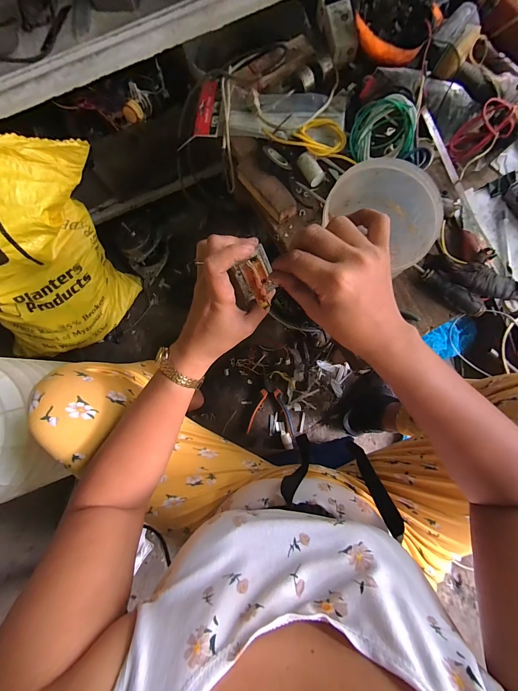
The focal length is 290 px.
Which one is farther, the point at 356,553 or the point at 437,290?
the point at 437,290

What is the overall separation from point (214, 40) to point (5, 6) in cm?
47.3

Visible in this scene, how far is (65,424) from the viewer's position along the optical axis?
13.55 inches

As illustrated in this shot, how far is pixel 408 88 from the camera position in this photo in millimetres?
490

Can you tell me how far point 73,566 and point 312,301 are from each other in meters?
0.298

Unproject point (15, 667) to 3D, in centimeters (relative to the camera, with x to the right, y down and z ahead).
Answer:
(-14.5, 19.1, 17.2)

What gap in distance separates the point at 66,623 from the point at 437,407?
0.332 m

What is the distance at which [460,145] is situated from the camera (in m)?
0.504

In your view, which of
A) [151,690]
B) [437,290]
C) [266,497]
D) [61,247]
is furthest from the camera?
[61,247]

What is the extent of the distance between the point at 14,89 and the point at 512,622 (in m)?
0.932

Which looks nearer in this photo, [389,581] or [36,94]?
[389,581]

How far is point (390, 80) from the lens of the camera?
49.3 centimetres

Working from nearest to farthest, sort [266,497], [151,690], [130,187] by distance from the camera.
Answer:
[151,690]
[266,497]
[130,187]

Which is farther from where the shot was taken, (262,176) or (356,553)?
(262,176)

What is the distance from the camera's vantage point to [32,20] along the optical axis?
0.502 metres

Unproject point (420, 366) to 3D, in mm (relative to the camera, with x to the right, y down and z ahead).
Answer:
(145, 19, 261)

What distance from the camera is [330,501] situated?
0.368 meters

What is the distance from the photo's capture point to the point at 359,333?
24.8cm

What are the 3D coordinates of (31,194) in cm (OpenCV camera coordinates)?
(-38.8, -25.7, 49.6)

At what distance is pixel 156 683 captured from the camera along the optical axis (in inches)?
6.44

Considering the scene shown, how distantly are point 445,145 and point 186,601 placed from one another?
0.736 meters

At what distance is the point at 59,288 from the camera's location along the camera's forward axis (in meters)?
0.636

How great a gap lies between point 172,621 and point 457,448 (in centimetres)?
27.3
